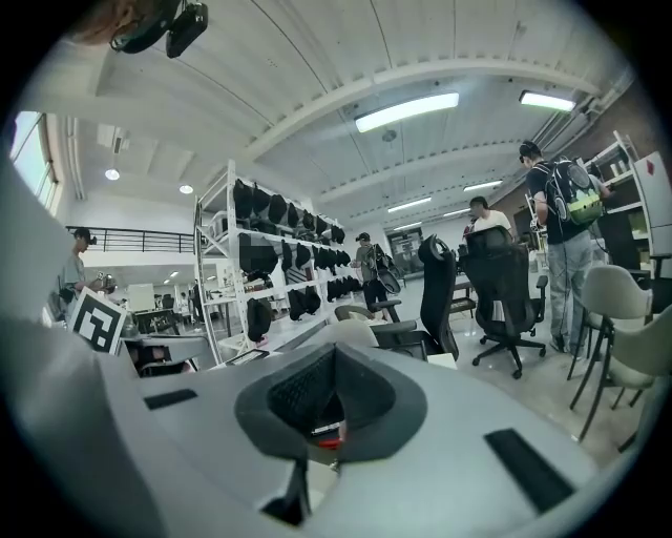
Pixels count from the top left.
Check if point (311, 159) is closer to camera than point (249, 225).
No.
Check if point (437, 352) is closer to camera than point (449, 181).
Yes.
Check if point (309, 171) is closer to camera than point (399, 334).
No.
